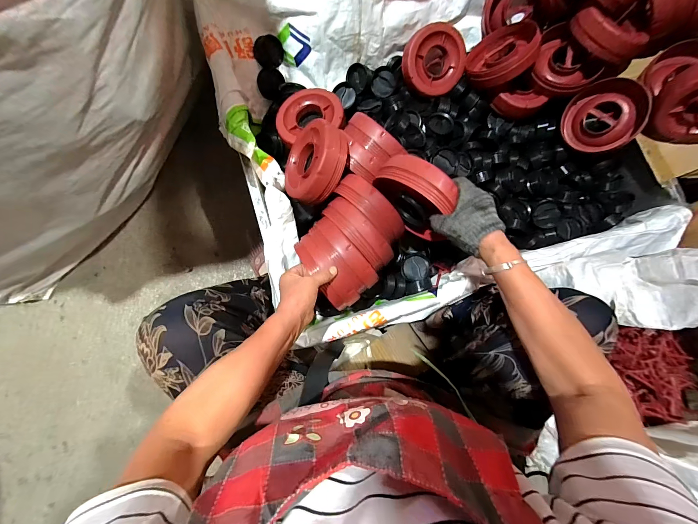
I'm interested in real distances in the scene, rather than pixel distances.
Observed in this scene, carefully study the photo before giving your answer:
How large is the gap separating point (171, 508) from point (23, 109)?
1.797 ft

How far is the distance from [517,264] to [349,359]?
1.226 feet

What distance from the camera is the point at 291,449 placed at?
10.01 inches

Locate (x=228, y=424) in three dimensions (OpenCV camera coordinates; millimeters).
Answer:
(-135, 182, 331)

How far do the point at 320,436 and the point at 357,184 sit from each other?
397 millimetres

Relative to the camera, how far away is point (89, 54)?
0.449m

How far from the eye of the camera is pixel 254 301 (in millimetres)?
567

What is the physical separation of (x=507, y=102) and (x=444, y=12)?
289 mm

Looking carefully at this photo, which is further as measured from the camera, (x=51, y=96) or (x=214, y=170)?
(x=214, y=170)

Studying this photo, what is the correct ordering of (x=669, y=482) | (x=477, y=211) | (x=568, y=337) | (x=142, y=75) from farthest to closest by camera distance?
(x=142, y=75) → (x=477, y=211) → (x=568, y=337) → (x=669, y=482)

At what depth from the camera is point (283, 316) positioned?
42.0 centimetres

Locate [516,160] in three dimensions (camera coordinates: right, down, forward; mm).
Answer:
(459, -277, 806)

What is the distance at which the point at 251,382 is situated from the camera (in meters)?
0.357

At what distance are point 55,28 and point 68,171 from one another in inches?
9.07

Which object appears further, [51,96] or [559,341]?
[51,96]

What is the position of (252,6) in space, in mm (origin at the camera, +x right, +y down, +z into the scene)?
(-226, -598, 691)

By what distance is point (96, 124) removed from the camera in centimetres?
51.3

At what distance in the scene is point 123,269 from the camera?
79.0 centimetres

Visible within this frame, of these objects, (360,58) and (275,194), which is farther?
(360,58)

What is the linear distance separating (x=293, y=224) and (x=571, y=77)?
2.587 ft

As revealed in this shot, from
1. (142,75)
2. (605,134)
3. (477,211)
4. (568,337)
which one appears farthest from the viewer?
(605,134)

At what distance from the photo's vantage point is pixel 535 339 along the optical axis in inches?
14.11

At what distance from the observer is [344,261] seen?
50.3 centimetres
